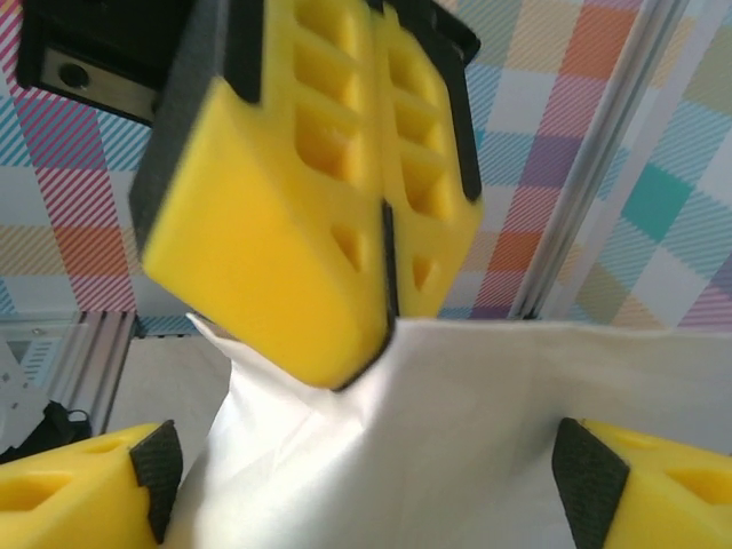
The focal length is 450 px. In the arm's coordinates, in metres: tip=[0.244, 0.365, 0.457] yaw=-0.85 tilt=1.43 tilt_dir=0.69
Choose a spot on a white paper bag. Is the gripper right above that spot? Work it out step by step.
White paper bag: pixel (458, 435)
Where the gripper would land: (367, 445)
Offset right in the picture ≈ 0.012 m
Offset up in the picture ≈ -0.009 m (measured parallel to the ground, though from here the point appears above the landing spot)
Picture right, in the arm's axes = (cos(yaw), sin(yaw)) = (cos(-0.85), sin(-0.85)) = (0.660, -0.751)
Picture up, in the arm's axes = (-sin(yaw), cos(yaw)) = (0.751, 0.660)
Move = offset right × picture right + offset up × picture up = 0.012 × (0.660, -0.751) + (-0.009) × (0.751, 0.660) = (0.001, -0.015) m
Target = tip + move = (0.244, 0.365) + (0.001, -0.015) = (0.245, 0.350) m
Distance to move = √(0.001² + (-0.015)²) = 0.015 m
Lined up (within 0.02 m)? 0.015 < 0.02, so yes
